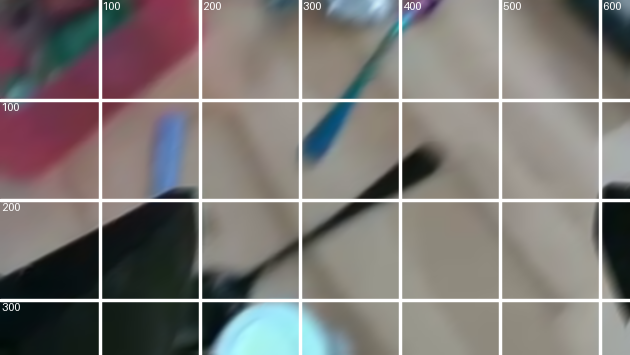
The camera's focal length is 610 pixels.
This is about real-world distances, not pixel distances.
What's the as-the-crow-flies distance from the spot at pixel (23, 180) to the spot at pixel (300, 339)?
265 mm

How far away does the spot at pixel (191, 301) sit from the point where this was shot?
350 mm

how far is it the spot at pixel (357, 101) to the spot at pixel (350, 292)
124 mm

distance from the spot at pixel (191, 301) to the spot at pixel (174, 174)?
88 mm

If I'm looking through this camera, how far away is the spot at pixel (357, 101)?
400 mm

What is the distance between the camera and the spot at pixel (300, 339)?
243 mm

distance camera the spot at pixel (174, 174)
399 mm

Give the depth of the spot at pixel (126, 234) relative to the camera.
90 mm

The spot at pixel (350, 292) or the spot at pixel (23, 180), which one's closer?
the spot at pixel (350, 292)

